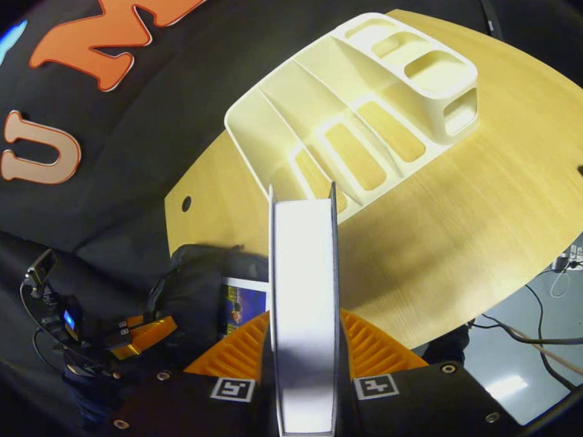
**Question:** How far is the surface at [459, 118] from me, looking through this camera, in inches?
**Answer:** 10.8 inches from the camera.

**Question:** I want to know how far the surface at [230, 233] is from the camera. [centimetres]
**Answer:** I'd estimate 59.2 centimetres.

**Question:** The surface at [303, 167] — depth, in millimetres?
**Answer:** Maybe 493 millimetres.

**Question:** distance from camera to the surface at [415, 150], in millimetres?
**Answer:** It's 367 millimetres away.

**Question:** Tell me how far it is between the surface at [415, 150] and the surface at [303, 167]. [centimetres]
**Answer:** Around 22.1 centimetres, point to point.

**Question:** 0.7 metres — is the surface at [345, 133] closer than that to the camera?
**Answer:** Yep

